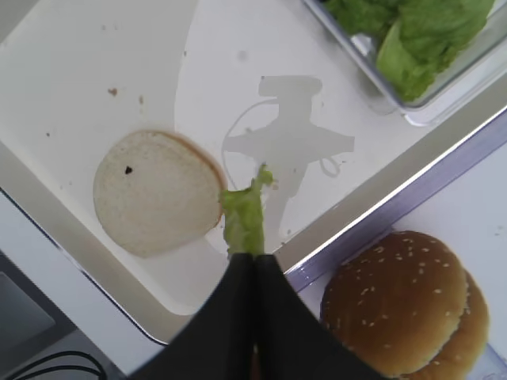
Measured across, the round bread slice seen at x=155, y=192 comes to 8.8 cm.
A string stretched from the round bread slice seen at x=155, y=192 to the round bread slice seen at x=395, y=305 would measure 16.2 cm.
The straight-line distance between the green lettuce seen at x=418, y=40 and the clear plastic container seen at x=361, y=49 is 3.3 cm.
